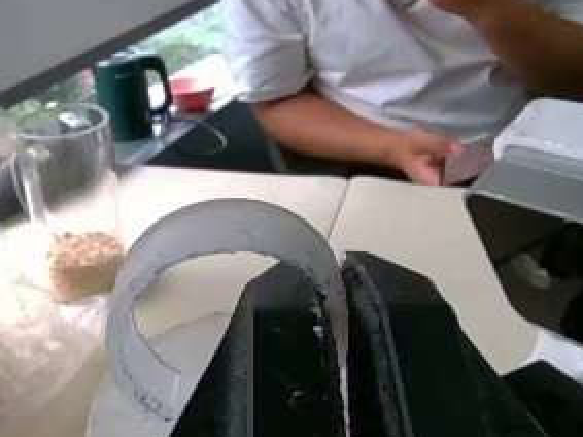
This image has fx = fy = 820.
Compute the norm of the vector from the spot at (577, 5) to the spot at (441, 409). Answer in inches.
~43.1 inches

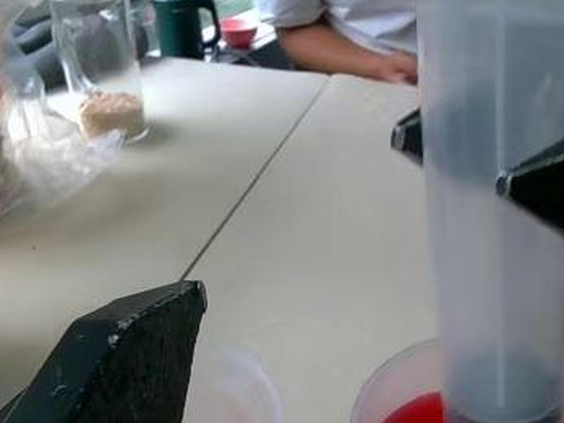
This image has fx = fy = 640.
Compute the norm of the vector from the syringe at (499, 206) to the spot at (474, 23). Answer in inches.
~1.7 inches

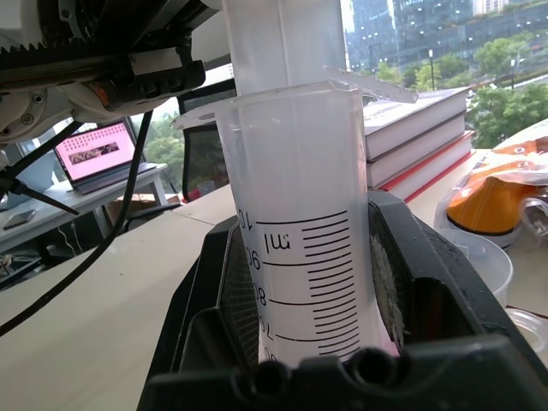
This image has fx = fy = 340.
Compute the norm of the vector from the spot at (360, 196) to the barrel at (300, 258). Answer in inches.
~0.8 inches

